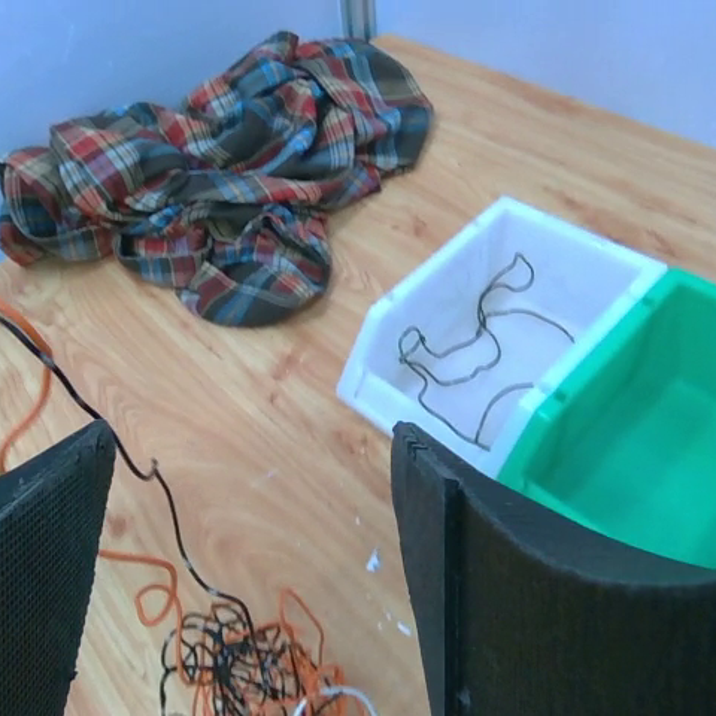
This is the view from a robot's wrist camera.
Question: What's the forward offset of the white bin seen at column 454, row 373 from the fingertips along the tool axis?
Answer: To be level with the white bin, the gripper must still advance 206 millimetres.

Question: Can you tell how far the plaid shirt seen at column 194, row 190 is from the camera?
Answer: The camera sees the plaid shirt at a depth of 540 millimetres.

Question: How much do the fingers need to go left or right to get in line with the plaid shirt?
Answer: The lateral shift required before the jaws line up with the plaid shirt is 67 millimetres left.

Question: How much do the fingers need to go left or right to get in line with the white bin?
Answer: To line the gripper up with the white bin, it needs to move 131 millimetres right.

